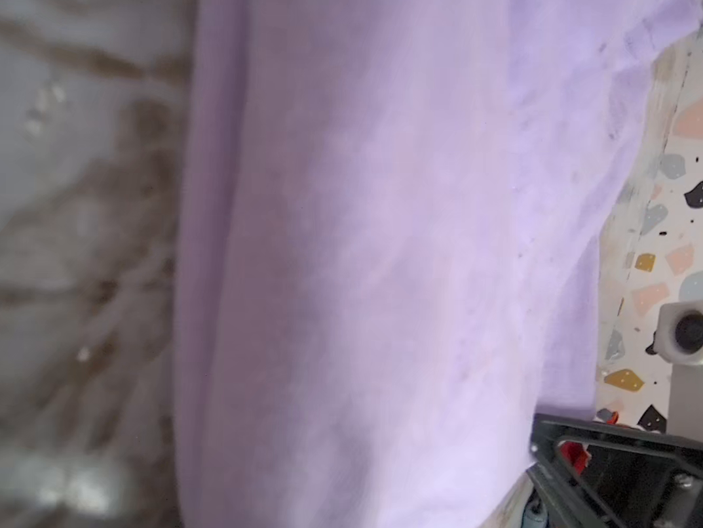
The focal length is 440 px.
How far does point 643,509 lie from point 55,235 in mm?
250

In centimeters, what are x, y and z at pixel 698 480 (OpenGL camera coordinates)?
(14.8, -8.8, -19.7)

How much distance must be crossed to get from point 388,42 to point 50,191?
0.043m

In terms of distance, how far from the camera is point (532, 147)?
0.376ft

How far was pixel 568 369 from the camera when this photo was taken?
0.212 meters

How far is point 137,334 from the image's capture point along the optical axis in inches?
2.25

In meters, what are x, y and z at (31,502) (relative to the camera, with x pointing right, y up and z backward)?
(-0.040, -0.028, -0.048)

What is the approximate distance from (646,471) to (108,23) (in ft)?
0.833

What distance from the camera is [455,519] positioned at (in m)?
0.126

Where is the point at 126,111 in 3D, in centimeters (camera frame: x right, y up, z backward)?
(-2.7, 1.7, -5.3)

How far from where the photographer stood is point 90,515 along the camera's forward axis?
0.054 m

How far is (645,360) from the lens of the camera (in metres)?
0.603

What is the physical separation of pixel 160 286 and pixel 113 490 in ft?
0.094

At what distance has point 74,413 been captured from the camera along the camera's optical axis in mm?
51

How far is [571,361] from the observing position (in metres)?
0.213

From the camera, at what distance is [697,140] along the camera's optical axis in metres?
0.626

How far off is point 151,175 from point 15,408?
0.102ft

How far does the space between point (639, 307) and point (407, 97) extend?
2.191 ft
